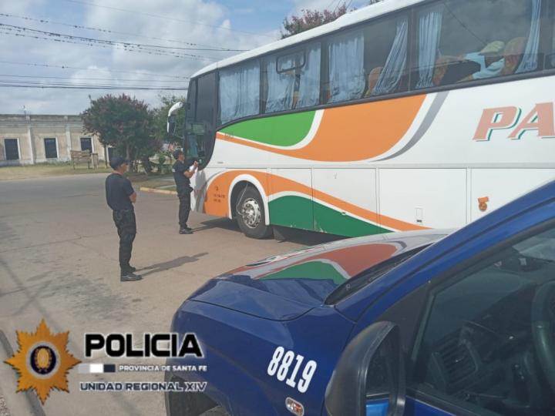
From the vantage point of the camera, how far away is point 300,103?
7.47 meters

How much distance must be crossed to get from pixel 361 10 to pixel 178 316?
18.6 ft

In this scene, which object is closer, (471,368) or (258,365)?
(471,368)

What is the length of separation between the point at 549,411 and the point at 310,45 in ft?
22.5

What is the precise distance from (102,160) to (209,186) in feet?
153

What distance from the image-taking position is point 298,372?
1.61 meters

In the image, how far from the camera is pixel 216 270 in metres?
6.84

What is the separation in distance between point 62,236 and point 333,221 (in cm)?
650

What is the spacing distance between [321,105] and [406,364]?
610 cm

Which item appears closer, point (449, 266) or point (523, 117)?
point (449, 266)

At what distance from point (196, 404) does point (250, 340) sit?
75cm

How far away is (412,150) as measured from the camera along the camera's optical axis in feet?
19.4

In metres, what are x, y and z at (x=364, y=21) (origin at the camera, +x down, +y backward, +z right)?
(-2.74, -6.39, 1.28)

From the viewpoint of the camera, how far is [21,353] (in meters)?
4.20

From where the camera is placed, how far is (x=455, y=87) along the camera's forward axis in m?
5.38

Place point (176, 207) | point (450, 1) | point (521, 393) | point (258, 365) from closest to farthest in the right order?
1. point (521, 393)
2. point (258, 365)
3. point (450, 1)
4. point (176, 207)

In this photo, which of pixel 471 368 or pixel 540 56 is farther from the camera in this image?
pixel 540 56

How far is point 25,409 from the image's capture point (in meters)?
3.36

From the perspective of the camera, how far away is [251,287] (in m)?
2.26

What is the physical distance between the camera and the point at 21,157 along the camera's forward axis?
48.4m

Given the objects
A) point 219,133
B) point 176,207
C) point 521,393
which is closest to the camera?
point 521,393

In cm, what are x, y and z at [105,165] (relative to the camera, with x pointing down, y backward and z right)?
(-426, -4338, -1707)

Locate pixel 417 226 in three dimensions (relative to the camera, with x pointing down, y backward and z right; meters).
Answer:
(0.25, -5.97, 1.92)
